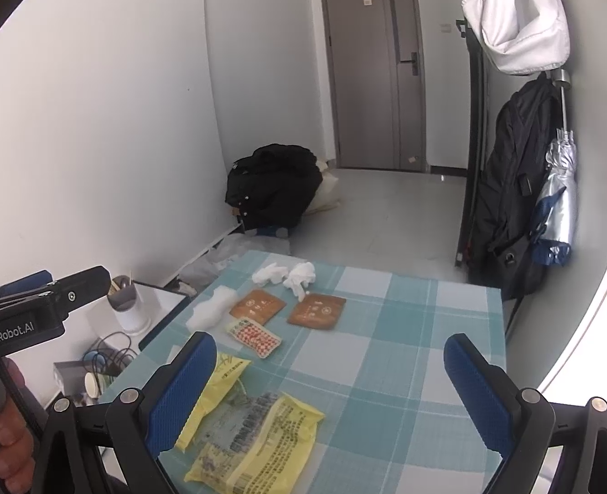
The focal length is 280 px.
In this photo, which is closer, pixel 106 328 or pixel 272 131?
pixel 106 328

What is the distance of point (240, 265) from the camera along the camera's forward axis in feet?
1.628

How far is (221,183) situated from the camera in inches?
53.80

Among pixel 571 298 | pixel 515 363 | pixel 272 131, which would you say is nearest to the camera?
pixel 571 298

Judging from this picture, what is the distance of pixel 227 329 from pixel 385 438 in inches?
9.35

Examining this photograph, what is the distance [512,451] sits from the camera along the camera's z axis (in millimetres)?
38

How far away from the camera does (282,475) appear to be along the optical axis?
0.183 metres

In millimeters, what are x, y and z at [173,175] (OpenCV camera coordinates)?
(-564, -305, 1089)

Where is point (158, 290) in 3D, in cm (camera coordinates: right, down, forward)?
(-51.5, 14.7, 89.2)

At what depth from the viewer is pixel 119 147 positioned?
0.833 m

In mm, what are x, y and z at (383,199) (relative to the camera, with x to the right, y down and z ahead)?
(536, -324, 1821)

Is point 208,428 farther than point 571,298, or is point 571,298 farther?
point 571,298

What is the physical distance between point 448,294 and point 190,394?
1.183 feet

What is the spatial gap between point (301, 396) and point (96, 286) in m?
0.221

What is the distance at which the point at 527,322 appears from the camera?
45.7cm

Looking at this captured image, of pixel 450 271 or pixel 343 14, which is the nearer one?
pixel 450 271

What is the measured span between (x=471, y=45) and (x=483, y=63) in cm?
8.4

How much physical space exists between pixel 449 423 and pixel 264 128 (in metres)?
1.764

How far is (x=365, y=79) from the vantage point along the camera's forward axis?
210.8 centimetres

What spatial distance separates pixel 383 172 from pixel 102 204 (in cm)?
215.5

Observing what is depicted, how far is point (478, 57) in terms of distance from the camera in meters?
0.624

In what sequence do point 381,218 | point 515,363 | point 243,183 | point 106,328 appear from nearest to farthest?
point 515,363 < point 106,328 < point 243,183 < point 381,218

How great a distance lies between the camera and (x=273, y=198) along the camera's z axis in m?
1.201
